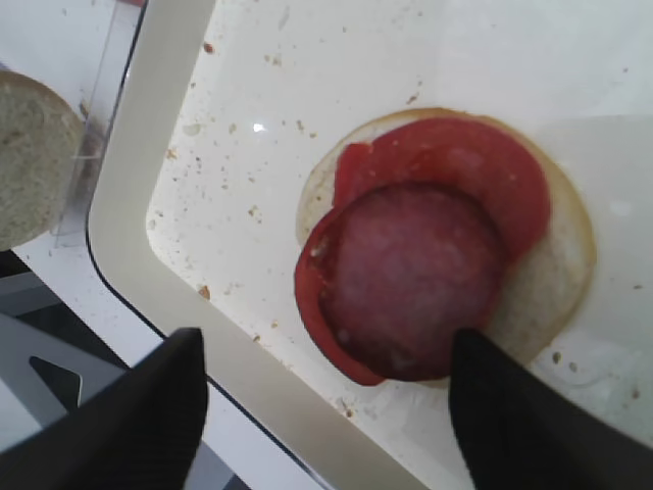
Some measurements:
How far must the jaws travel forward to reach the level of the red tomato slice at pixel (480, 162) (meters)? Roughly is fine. approximately 0.03 m
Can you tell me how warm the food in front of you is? No, I can't tell its temperature from a photo.
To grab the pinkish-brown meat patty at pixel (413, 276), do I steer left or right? right
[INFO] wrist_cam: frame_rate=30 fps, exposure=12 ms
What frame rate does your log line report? The log line reports a frame rate of 30 fps.
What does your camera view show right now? A round bun piece topped with red slices and a brownish-red patty sits in a white tray scattered with crumbs, with another bun piece off to the left.
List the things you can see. Bun pieces, red slices, a brownish-red patty, a white tray, crumbs, gripper fingers.
